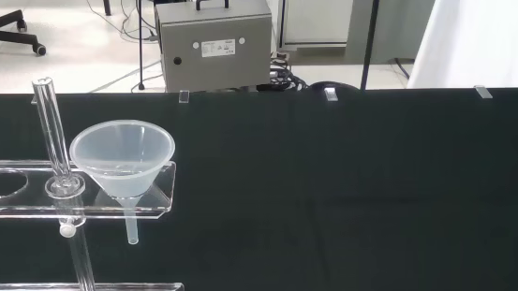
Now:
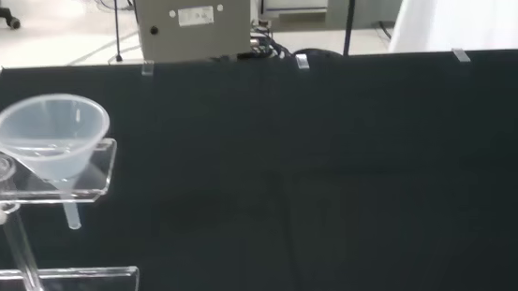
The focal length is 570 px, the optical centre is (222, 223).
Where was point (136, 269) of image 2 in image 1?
[181, 285]
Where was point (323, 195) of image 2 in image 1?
[356, 220]
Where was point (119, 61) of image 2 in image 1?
[141, 89]
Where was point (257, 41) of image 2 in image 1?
[275, 73]
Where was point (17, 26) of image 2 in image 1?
[43, 53]
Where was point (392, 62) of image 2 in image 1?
[417, 97]
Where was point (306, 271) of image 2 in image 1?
out of view
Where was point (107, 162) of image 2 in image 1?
[168, 183]
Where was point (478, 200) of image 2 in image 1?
[504, 230]
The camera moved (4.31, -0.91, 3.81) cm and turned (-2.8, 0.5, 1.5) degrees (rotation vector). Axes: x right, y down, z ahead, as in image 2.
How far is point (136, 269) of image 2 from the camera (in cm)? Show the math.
In image 1: (181, 285)
Lens distortion: small
Corrected for the turn = (181, 285) rotated by (2.8, -0.5, -1.5) degrees = (177, 258)
Disparity in x = 177 - 136 = 41 px
Pixels from centre = 177 - 222 = -45 px
Depth = (focal length * move right - pixels from centre * move ahead) / disparity = (570 * 4.31 - (-45) * 3.81) / 41 = (2456.7 - (-171.45)) / 41 = 2628.15 / 41 = 64.1 cm
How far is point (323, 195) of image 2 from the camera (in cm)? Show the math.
In image 1: (356, 220)
Lens distortion: small
Corrected for the turn = (356, 220) rotated by (2.8, -0.5, -1.5) degrees = (350, 189)
Disparity in x = 350 - 323 = 27 px
Pixels from centre = 350 - 222 = 128 px
Depth = (focal length * move right - pixels from centre * move ahead) / disparity = (570 * 4.31 - 128 * 3.81) / 27 = (2456.7 - 487.68) / 27 = 1969.02 / 27 = 72.9 cm
